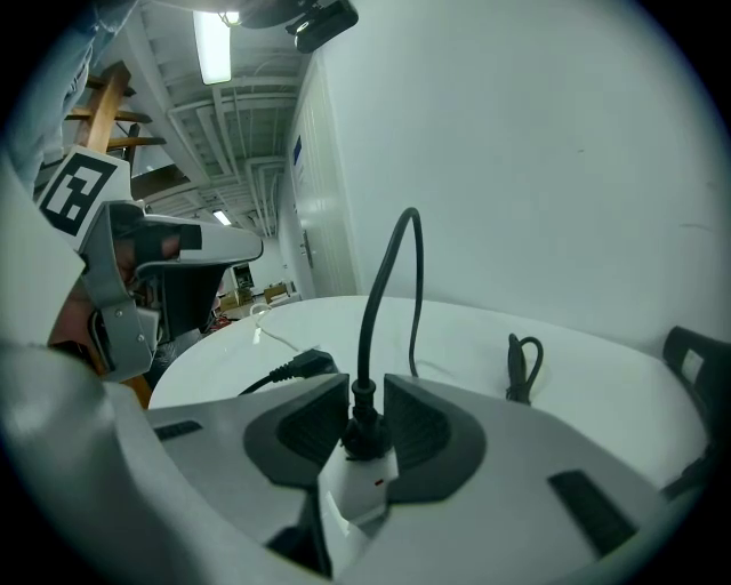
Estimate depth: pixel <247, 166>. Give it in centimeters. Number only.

144.4

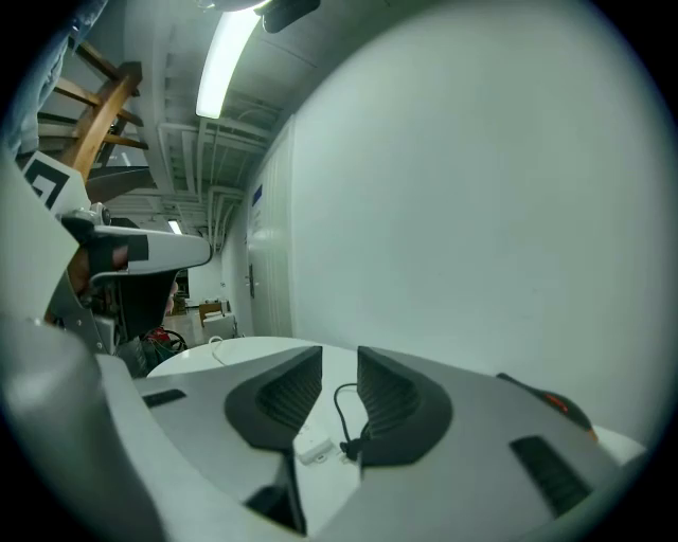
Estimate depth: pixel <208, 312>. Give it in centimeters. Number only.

297.4

